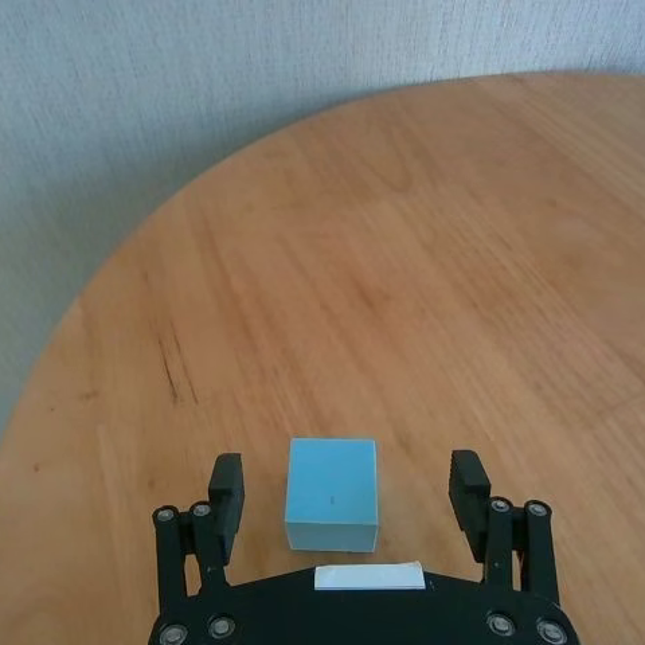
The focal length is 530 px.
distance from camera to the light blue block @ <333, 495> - 17.2 centimetres
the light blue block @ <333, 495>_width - 3.0 centimetres
